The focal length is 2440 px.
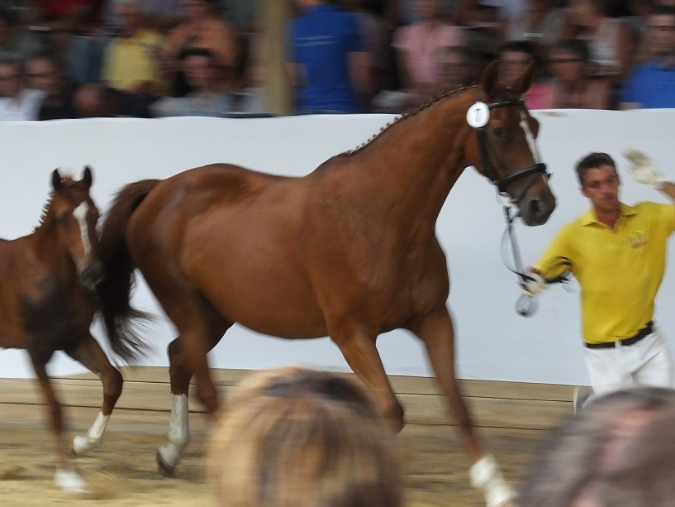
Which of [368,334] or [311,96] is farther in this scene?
[311,96]

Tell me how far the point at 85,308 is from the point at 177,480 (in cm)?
109

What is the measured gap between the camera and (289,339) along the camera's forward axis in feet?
38.7

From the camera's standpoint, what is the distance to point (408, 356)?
41.6ft

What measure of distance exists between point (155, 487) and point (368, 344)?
1958 mm

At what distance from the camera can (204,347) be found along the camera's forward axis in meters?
12.2

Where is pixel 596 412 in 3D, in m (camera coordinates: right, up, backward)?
(0.27, -0.16, -2.53)

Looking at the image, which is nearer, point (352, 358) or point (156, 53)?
point (352, 358)

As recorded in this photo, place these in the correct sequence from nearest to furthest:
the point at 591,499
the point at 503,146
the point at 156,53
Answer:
1. the point at 591,499
2. the point at 503,146
3. the point at 156,53

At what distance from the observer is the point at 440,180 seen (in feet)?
34.2

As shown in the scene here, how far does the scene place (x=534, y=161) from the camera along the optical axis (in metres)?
10.1

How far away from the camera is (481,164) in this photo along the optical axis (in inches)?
399

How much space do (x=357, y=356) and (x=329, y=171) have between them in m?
0.98

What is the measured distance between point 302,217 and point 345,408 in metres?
8.11

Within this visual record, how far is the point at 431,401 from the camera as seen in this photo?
12.8 metres

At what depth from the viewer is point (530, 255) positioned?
38.7 ft

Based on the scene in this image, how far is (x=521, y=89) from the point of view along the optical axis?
10267 millimetres

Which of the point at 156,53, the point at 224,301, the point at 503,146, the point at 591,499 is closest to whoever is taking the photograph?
the point at 591,499

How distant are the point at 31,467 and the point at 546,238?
120 inches

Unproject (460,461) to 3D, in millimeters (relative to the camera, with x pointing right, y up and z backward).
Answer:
(626, -1058, -12426)

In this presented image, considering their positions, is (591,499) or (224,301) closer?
(591,499)

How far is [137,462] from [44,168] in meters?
1.85

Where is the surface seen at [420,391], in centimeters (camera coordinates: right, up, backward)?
(44, -72, -1278)
